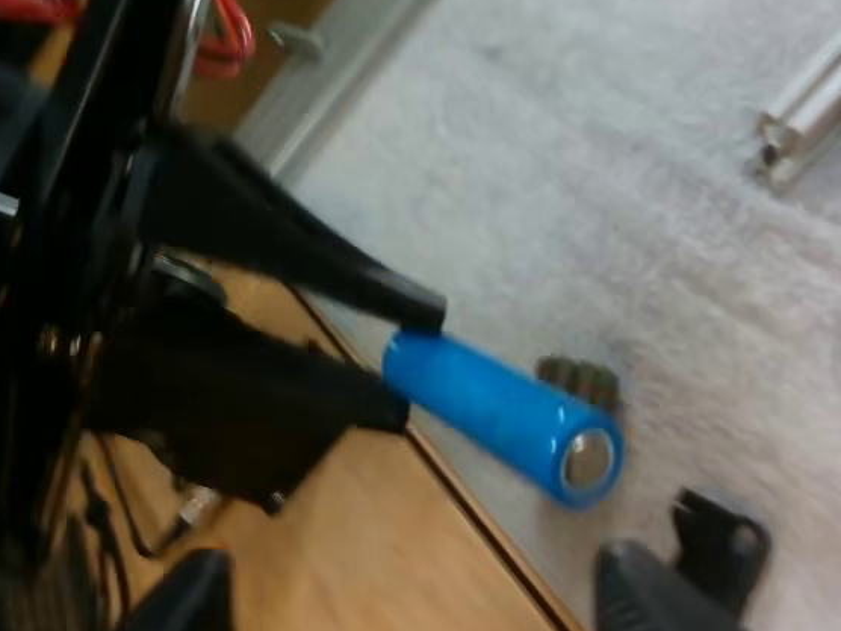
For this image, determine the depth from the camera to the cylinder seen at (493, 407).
18.4 cm.
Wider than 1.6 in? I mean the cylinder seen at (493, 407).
No.
